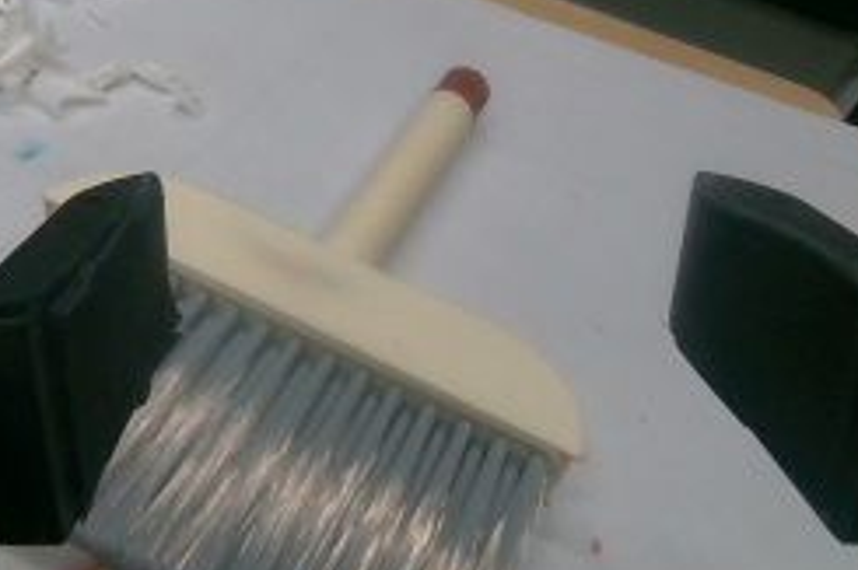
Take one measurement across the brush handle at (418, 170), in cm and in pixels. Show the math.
Actual span ≈ 2.1 cm
Edges: (390, 149), (435, 183)
Span in the image = √((435 − 390)² + (183 − 149)²) = 56 px
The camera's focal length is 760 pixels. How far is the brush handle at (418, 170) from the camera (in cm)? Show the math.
Depth = focal length × actual span ÷ span in the image = 760 × 2.1 ÷ 56 = 28.5 cm
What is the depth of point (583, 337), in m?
0.248
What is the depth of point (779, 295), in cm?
8.0
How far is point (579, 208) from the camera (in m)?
0.305
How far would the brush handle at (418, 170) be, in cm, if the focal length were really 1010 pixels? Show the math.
Depth = focal length × actual span ÷ span in the image = 1010 × 2.1 ÷ 56 = 37.9 cm
